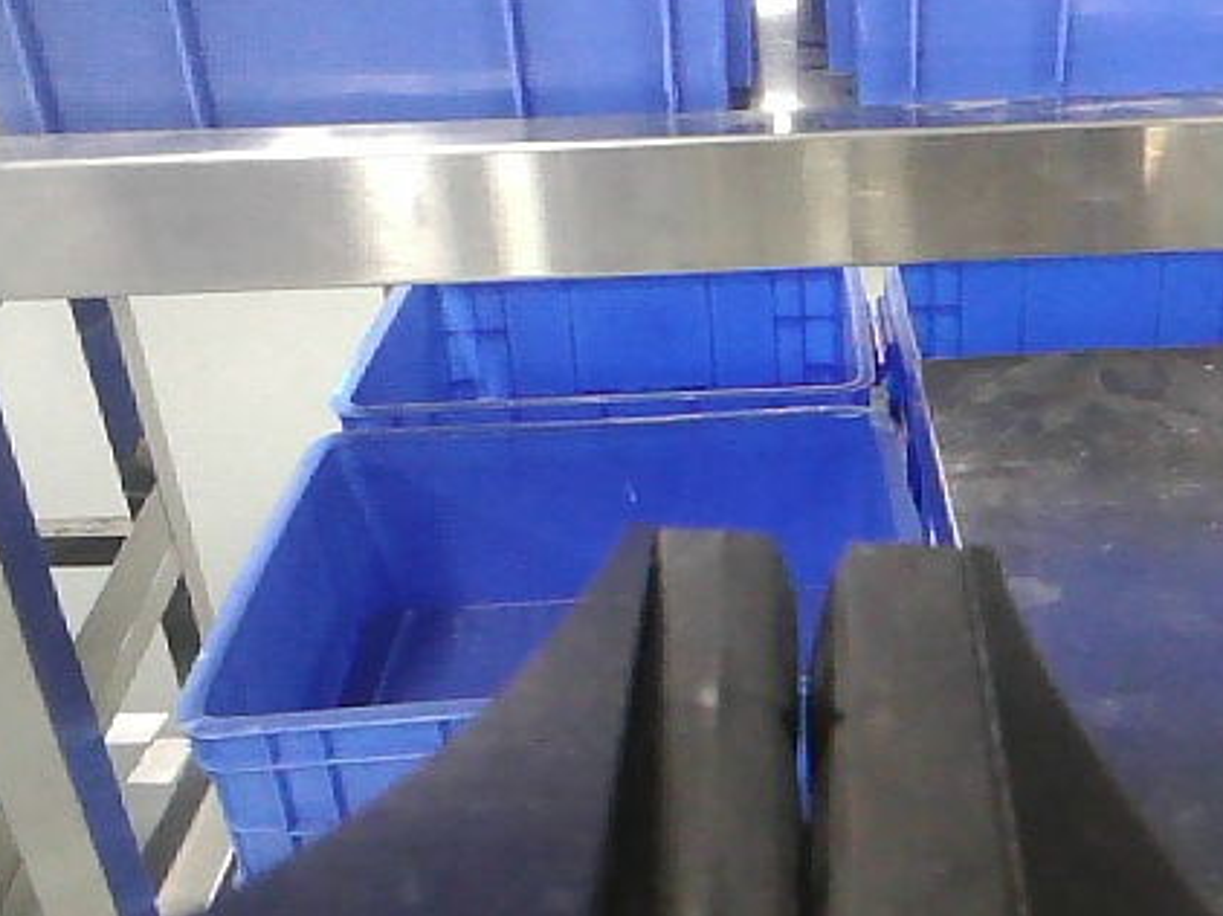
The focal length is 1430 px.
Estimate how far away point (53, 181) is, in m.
0.571
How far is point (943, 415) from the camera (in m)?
0.575
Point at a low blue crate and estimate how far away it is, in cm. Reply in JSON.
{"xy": [421, 558], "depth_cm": 108.6}
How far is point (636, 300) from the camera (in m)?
1.350
